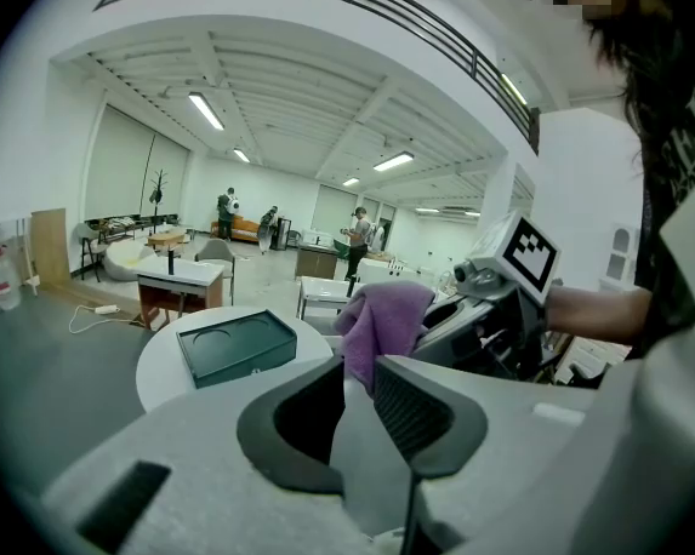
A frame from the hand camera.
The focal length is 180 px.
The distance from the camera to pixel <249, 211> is 189.0 in.
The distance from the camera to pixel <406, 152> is 91.6 in.
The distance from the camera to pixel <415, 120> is 72.7 in.
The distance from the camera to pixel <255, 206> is 188.5 in.
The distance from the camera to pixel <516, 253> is 4.8 in.
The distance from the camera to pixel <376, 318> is 6.3 in.
